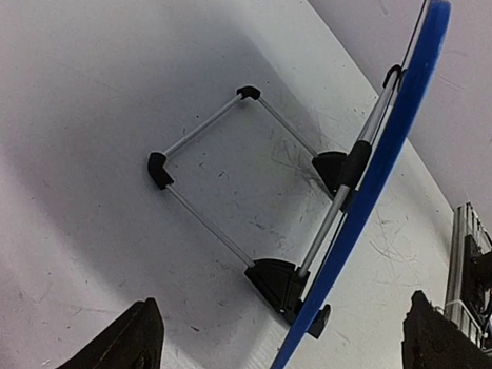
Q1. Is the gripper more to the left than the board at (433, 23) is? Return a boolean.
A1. True

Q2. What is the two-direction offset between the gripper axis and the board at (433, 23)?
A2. 3.3cm right; 7.9cm up.

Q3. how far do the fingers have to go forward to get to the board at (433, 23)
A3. 1.5cm.

